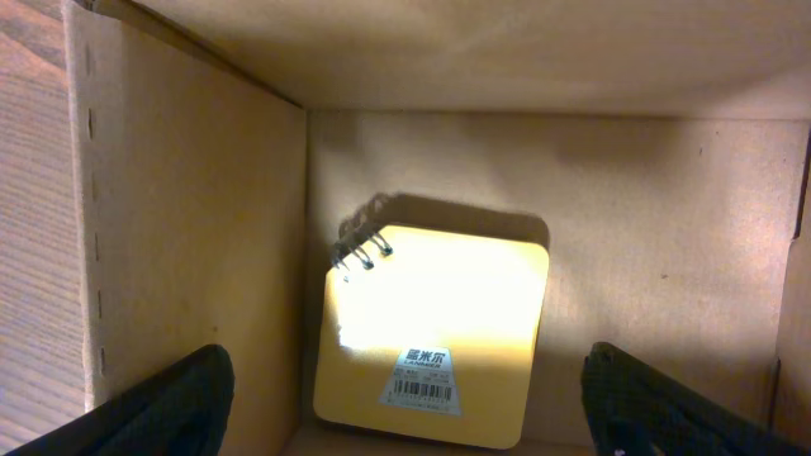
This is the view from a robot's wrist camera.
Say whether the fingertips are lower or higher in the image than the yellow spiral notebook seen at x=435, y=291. lower
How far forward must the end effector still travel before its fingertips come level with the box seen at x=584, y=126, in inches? roughly 3.2 in
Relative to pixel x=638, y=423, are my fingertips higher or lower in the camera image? higher
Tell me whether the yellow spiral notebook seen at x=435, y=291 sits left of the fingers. no
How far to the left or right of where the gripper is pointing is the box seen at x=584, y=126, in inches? right 2.7 in
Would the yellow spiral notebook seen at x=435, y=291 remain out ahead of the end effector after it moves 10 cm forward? no
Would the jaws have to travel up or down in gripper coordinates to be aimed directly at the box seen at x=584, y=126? up
